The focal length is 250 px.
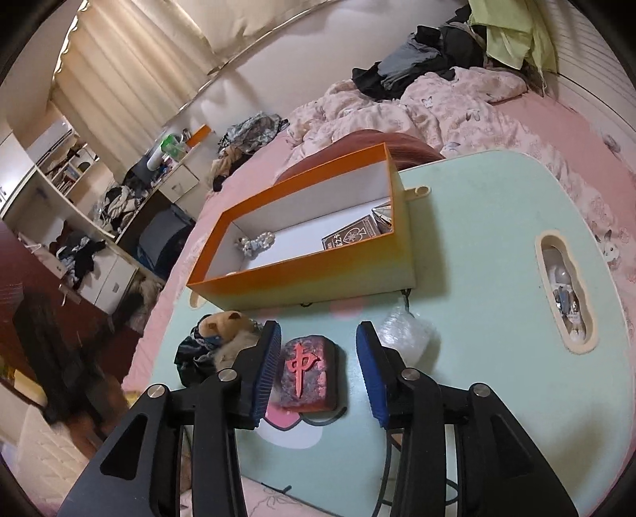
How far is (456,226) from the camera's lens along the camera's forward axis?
0.597 ft

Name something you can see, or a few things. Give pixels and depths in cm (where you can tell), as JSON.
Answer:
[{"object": "plush", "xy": [226, 324]}, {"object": "mint table", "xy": [477, 247], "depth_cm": 16.0}, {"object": "clear plastic wad", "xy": [405, 336]}, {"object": "black cable", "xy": [386, 474]}, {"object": "orange box", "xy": [318, 274], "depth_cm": 18.5}, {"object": "red mahjong-tile block", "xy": [308, 372], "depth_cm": 16.4}]

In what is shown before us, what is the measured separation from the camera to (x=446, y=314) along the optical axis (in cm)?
15.0

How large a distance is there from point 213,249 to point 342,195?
17.0 cm

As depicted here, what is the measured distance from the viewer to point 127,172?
1424 mm

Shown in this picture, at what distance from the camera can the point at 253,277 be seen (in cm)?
20.3

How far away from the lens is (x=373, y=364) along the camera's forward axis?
8.4 cm

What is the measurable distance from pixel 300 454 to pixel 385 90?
102.6 cm

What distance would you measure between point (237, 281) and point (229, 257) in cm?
10.4

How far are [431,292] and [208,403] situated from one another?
0.526ft

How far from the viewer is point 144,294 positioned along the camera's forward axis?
5.030ft

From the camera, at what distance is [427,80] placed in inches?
22.48

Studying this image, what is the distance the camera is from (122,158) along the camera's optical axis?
1316 millimetres

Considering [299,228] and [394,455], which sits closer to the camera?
[394,455]

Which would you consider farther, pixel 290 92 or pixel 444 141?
pixel 290 92

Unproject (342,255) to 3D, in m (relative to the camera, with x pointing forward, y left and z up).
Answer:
(0.162, -0.018, 0.007)

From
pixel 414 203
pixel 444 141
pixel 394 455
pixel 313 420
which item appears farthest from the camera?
pixel 444 141

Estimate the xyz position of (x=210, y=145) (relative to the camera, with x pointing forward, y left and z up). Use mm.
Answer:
(1259, 640, 731)
